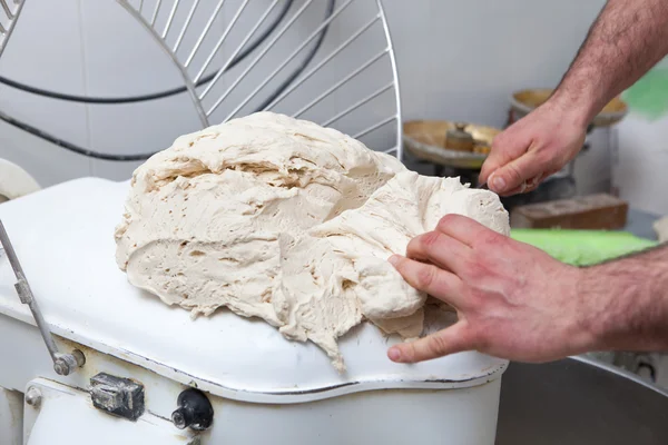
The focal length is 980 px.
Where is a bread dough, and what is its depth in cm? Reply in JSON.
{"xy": [285, 226], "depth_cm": 95.8}
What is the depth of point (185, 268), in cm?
93.6
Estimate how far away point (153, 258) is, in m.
0.946
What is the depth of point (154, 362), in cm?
92.9
